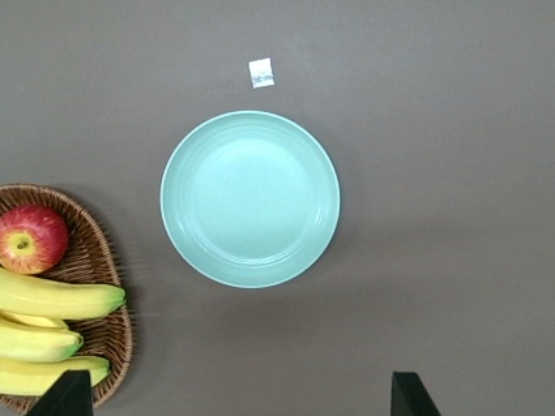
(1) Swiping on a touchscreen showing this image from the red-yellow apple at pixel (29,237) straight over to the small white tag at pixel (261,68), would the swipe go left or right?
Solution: Right
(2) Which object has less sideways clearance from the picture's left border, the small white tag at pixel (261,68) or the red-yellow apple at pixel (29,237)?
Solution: The red-yellow apple
